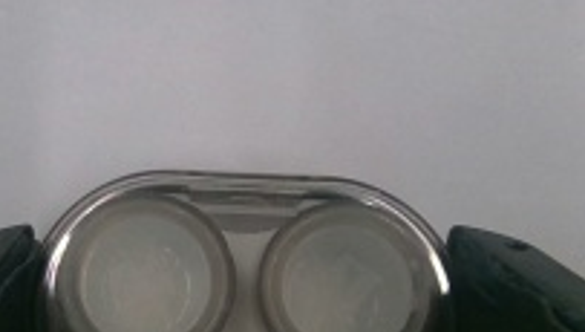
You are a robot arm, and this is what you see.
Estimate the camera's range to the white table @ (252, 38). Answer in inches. Roughly 4.8 in.
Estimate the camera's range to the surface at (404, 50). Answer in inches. Roughly 5.0 in.
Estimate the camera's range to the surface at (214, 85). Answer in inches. Roughly 4.7 in.
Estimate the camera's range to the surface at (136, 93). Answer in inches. Roughly 4.6 in.
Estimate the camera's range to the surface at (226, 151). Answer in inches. Roughly 4.5 in.
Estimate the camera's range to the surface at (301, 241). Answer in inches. Roughly 3.6 in.
